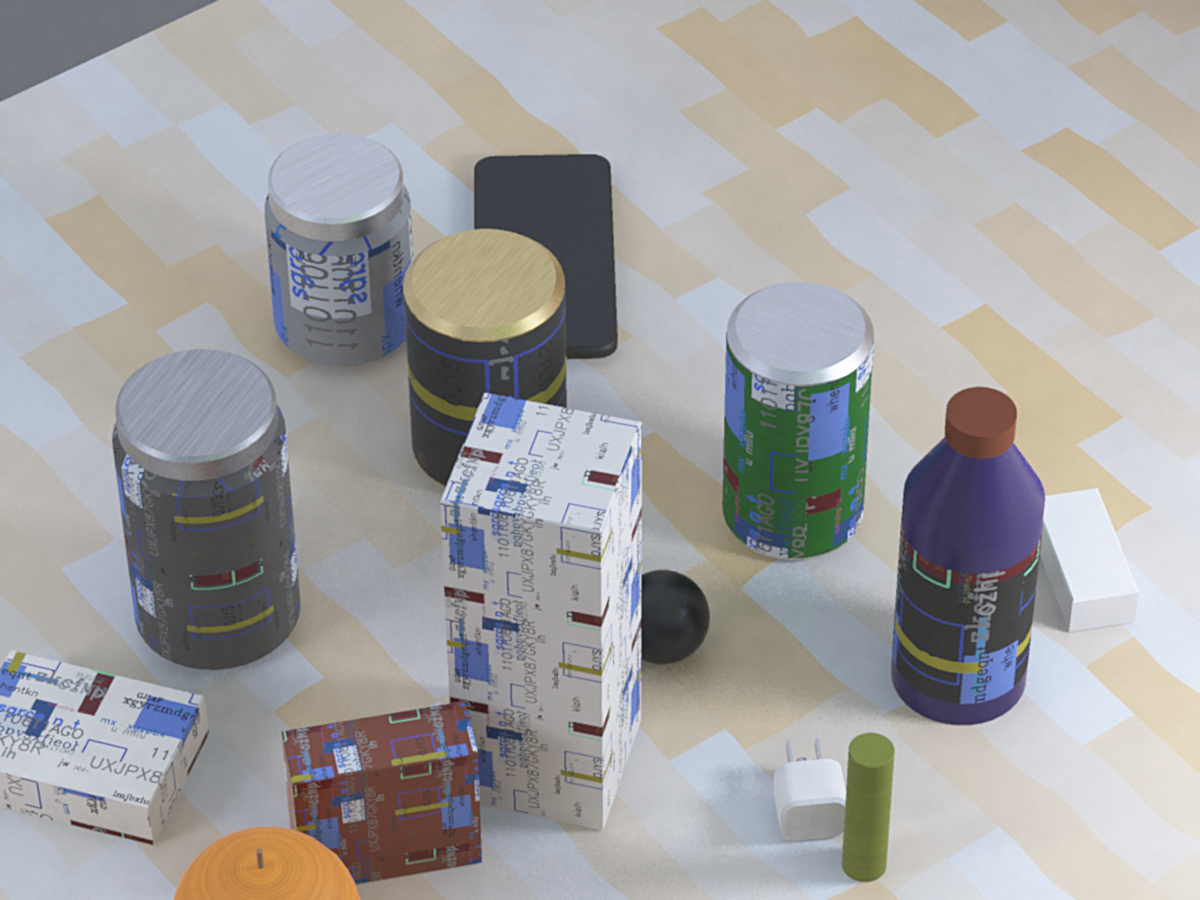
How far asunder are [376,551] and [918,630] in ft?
0.879

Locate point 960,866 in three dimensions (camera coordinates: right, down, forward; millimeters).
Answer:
(156, 180, 1762)

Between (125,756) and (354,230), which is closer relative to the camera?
(125,756)

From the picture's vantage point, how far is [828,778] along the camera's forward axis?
1.762 meters

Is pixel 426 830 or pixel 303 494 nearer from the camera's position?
pixel 426 830

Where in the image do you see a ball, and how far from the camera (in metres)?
(671,617), 1.814 metres

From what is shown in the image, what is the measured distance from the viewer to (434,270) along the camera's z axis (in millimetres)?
1866

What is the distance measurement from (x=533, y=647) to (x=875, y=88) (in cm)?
52.9

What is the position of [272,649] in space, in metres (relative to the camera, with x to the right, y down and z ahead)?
(-0.148, 0.090, 1.842)

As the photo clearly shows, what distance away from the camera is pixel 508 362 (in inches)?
72.92

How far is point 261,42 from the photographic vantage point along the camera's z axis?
7.058 ft

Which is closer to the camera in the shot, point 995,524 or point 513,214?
point 995,524

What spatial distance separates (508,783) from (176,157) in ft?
1.535

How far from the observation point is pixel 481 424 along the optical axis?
1683 millimetres

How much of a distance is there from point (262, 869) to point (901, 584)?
12.38 inches

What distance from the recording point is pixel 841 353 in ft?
5.938

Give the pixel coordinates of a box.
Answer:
(546, 604)

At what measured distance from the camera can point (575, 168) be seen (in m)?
2.068

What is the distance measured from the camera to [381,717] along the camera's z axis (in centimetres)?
172.4
